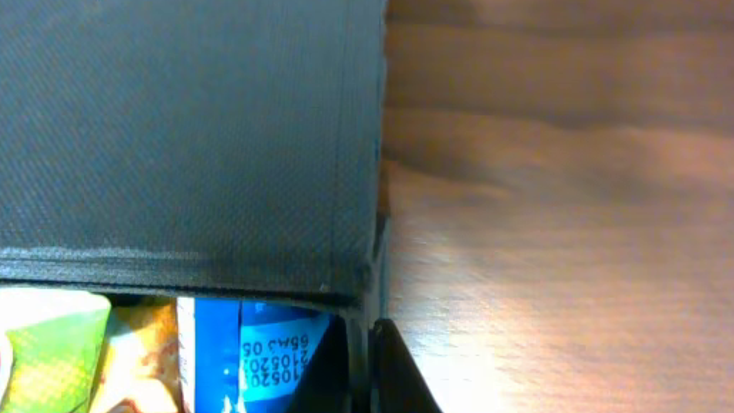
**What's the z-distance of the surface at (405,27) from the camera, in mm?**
135

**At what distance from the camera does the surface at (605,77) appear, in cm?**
13.2

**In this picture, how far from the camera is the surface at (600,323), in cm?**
14.1

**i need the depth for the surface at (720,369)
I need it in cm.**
14.0

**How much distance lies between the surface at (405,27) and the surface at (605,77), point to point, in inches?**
2.3

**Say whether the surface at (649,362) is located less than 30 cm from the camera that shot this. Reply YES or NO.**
YES.

